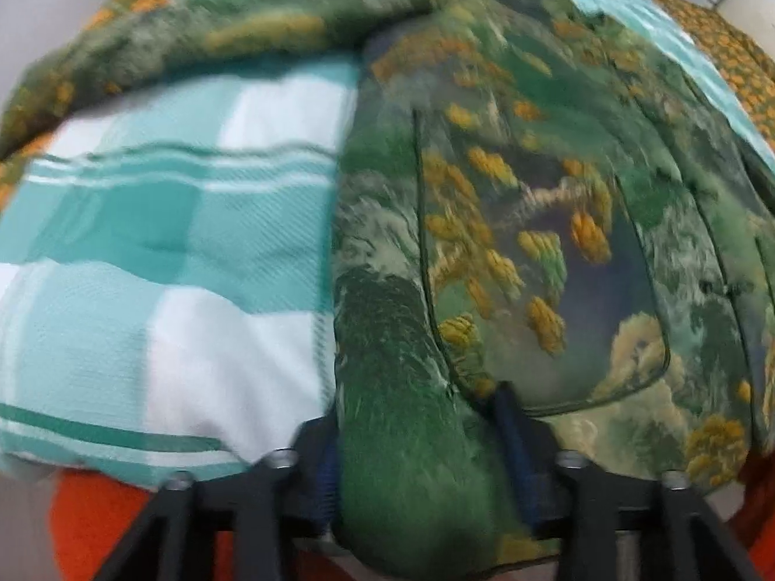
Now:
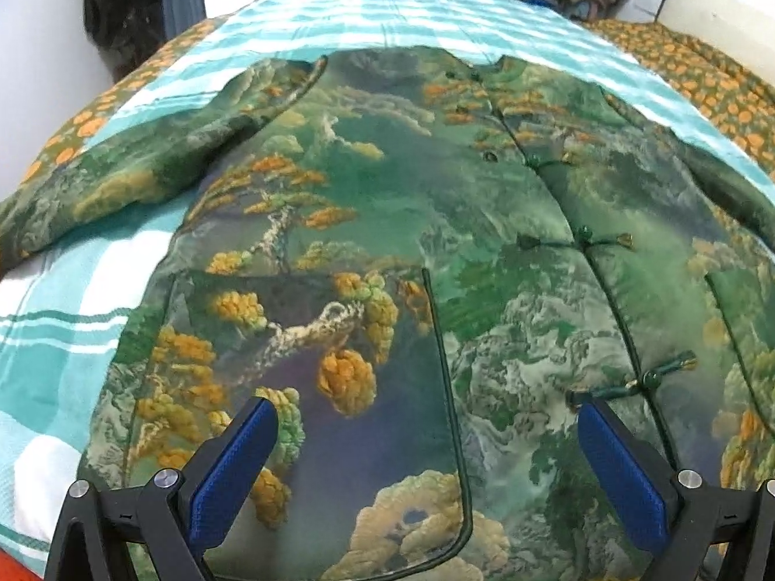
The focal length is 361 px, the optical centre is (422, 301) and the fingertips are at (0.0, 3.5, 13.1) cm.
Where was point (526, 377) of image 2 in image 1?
[681, 261]
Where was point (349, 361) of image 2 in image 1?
[588, 222]
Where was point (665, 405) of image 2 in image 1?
[740, 309]
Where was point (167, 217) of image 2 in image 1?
[326, 70]
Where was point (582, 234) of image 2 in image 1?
[692, 182]
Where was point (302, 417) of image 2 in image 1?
[564, 259]
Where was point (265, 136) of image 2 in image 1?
[441, 20]
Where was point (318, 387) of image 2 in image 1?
[571, 237]
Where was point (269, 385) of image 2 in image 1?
[532, 230]
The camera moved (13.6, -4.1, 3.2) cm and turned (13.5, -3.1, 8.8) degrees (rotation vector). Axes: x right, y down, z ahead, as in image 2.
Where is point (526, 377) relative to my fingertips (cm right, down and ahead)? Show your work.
Match in image 1: (681, 261)
Lens distortion: too large to triangulate
Depth by eye ~ 16.3 cm
Right of the camera ~ 4.9 cm
Down from the camera ~ 3.6 cm
From the fingertips = (right, down, depth) - fingertips = (4.9, 3.6, 16.3) - (0.0, 3.5, 13.1) = (4.9, 0.1, 3.2) cm
Between the fingers? no
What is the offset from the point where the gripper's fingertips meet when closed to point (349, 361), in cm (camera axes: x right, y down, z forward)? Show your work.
Match in image 1: (588, 222)
Lens distortion: noticeable, but triangulation still works here
Without the rotation = (588, 222) rotated by (-13.5, 3.1, -8.8) degrees = (599, 281)
Shift in x = 599 - 349 = 250 px
Pixels from centre = 599 - 422 = 177 px
Depth = (focal length * move right - pixels from centre * move ahead) / shift = (361 * 13.6 - 177 * 3.2) / 250 = (4909.6 - 566.4) / 250 = 4343.2 / 250 = 17.4 cm
Right of the camera = (x - centre x) * depth / focal length = (349 - 422) * 17.4 / 361 = -3.5 cm
Down from the camera = (y - centre y) * depth / focal length = (361 - 301) * 17.4 / 361 = 2.9 cm
From the fingertips = (right, down, depth) - fingertips = (-3.5, 2.9, 17.4) - (0.0, 3.5, 13.1) = (-3.5, -0.6, 4.3) cm
Between the fingers? no
